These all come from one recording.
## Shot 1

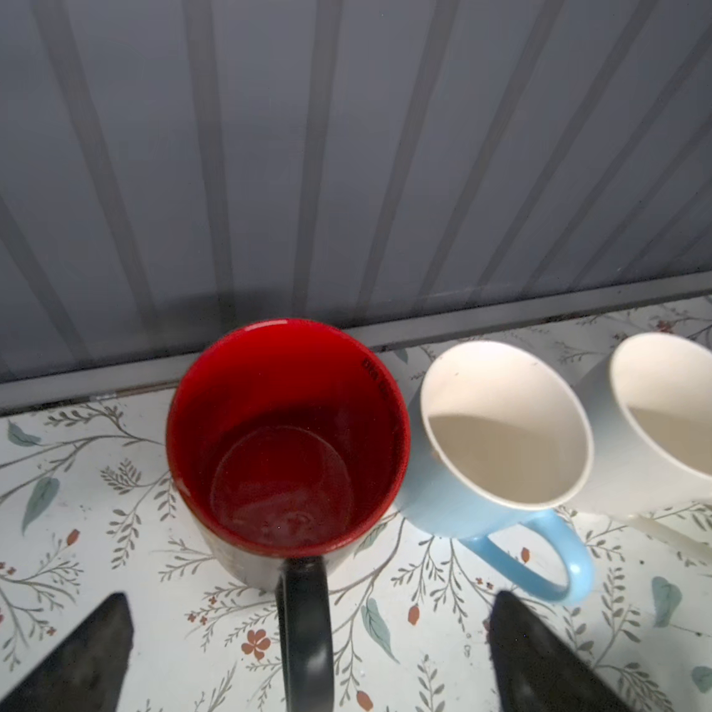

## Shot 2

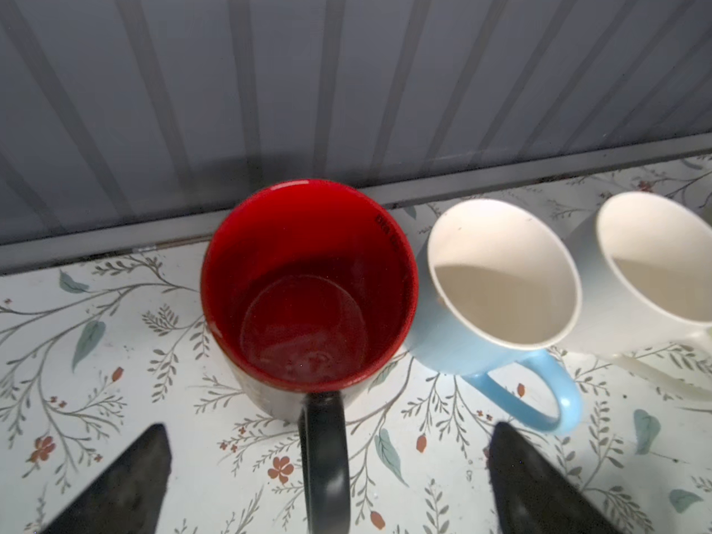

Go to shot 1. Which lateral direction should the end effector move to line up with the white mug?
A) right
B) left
A
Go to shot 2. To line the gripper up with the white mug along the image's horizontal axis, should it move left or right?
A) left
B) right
B
